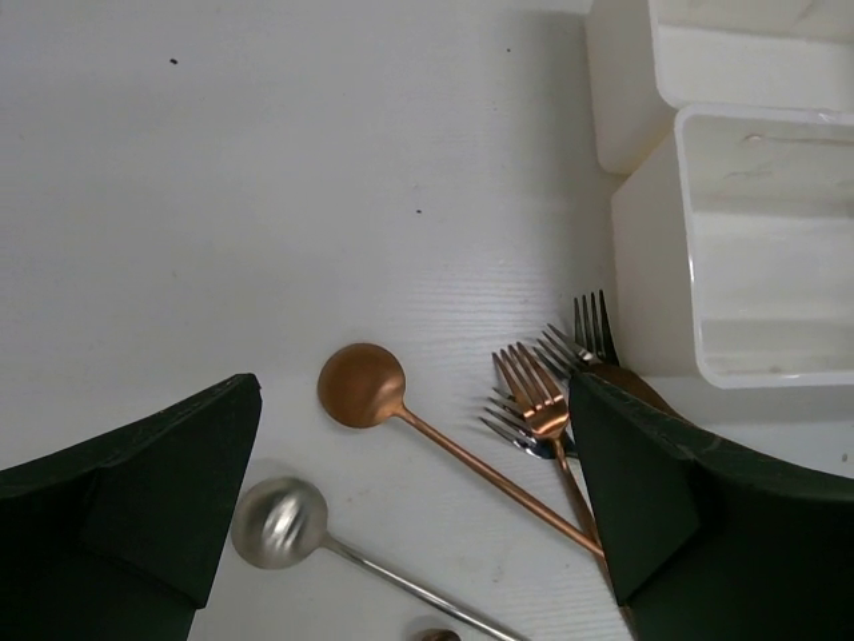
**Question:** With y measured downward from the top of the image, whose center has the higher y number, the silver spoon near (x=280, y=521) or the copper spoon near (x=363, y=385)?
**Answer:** the silver spoon

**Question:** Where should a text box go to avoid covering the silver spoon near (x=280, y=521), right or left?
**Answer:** right

